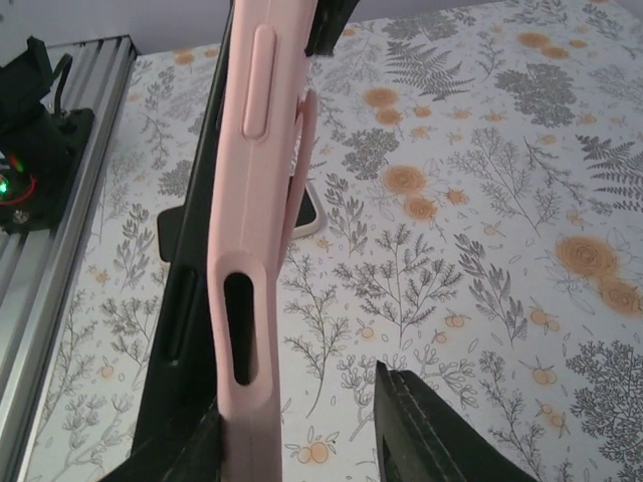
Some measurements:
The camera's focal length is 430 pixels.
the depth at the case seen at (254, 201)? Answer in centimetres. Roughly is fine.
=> I'd estimate 7 cm.
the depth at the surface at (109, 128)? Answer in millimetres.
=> That's 538 mm.
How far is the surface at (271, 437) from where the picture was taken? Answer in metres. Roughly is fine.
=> Depth: 0.07 m.
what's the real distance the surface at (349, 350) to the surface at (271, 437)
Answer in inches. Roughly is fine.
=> 10 in or so.
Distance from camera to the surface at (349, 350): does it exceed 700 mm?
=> nope
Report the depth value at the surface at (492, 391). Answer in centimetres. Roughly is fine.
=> 30 cm or so.
